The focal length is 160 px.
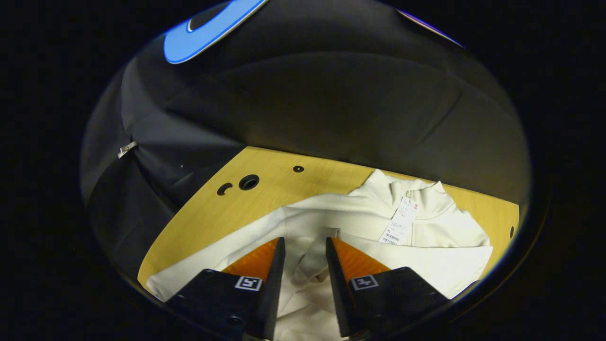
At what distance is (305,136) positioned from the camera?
0.287 meters

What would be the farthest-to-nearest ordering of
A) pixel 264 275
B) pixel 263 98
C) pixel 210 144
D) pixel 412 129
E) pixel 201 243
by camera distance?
pixel 210 144, pixel 201 243, pixel 263 98, pixel 412 129, pixel 264 275

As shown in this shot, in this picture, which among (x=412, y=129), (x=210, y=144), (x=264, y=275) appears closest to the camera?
(x=264, y=275)

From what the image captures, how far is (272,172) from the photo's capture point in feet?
1.145

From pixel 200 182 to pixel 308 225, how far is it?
416 millimetres

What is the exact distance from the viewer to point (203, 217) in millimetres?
285

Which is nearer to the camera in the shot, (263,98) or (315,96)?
(315,96)

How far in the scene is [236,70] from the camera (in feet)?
0.509

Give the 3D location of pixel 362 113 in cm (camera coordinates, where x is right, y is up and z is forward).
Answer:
(8.1, 9.4, 18.2)

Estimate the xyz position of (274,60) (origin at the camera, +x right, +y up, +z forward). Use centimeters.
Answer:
(-3.6, 16.0, 13.6)

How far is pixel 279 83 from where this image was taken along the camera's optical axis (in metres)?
0.173

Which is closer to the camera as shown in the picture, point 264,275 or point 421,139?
point 264,275

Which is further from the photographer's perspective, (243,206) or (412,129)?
(243,206)

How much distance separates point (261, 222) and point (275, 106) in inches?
8.78

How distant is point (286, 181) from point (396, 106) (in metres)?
0.261

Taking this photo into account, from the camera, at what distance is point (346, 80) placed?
141 millimetres

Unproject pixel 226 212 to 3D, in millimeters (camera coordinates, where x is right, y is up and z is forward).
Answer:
(-166, -93, 287)

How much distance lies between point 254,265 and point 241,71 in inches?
10.29

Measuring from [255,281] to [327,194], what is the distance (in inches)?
8.74

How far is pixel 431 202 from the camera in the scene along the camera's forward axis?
0.219m

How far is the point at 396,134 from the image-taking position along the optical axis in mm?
192

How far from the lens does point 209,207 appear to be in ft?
0.990

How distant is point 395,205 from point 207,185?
1.459ft
